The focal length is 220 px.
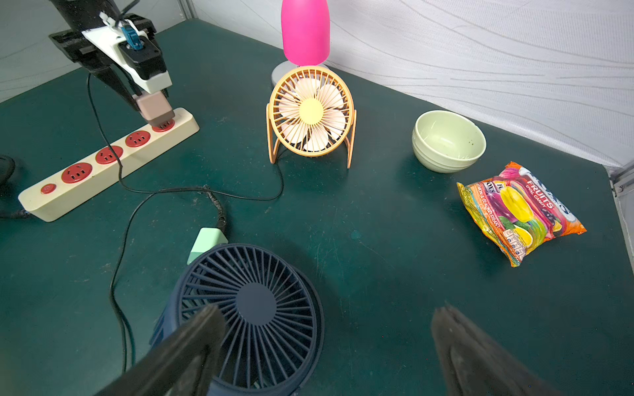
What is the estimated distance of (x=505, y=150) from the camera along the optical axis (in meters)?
0.470

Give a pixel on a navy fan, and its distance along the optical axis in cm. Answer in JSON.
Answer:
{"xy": [255, 306], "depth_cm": 19.3}

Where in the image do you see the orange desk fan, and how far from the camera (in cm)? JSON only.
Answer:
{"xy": [311, 109], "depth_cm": 35.5}

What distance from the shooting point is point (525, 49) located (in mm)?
414

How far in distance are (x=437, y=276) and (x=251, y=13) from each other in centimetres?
76.8

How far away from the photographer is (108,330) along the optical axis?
256 millimetres

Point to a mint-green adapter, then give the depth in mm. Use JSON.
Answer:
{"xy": [205, 240], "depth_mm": 281}

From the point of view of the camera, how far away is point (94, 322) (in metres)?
0.259

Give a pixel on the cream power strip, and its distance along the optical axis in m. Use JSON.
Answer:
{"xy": [103, 182], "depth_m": 0.349}

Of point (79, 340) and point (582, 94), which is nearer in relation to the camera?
point (79, 340)

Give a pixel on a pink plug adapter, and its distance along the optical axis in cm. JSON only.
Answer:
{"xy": [152, 106], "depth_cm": 35.5}

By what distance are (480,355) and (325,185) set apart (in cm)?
33.5

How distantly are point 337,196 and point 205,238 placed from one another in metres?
0.206

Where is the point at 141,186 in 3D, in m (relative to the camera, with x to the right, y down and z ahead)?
(-0.303, -0.010, 0.367)

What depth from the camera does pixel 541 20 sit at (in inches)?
14.99

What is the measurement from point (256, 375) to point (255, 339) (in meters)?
0.021

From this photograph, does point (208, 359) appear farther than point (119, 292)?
No

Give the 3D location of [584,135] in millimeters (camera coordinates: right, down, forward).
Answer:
(531, -109, 450)

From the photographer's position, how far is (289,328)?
195 mm

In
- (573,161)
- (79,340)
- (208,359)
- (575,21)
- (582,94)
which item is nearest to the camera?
(208,359)

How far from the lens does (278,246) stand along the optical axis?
12.84 inches

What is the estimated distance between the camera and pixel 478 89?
490 mm
